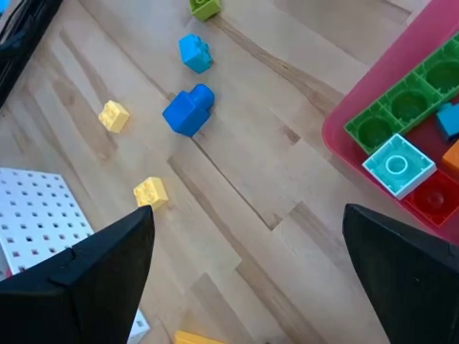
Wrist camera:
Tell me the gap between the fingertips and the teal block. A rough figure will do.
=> 15 centimeters.
